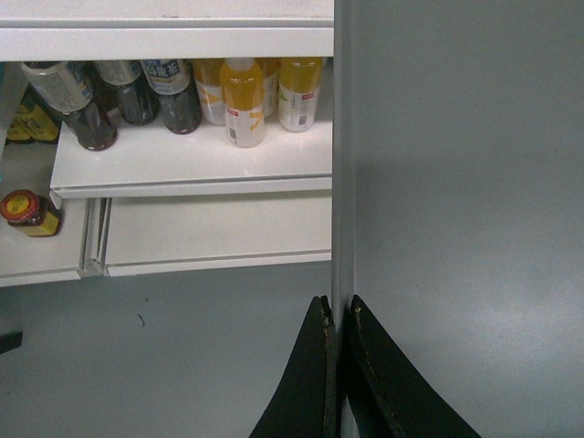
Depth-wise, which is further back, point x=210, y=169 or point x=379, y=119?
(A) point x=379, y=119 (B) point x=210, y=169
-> (B) point x=210, y=169
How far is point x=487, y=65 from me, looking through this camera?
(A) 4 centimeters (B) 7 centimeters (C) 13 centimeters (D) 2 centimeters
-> (C) 13 centimeters
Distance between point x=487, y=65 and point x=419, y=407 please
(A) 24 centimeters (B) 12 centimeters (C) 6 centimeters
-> (B) 12 centimeters
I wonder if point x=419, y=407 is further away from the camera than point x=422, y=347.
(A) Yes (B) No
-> (B) No
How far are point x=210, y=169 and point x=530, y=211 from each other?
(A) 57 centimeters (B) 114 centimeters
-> (A) 57 centimeters
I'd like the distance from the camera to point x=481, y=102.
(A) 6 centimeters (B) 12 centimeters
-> (B) 12 centimeters
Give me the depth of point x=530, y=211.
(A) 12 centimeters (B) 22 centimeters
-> (A) 12 centimeters
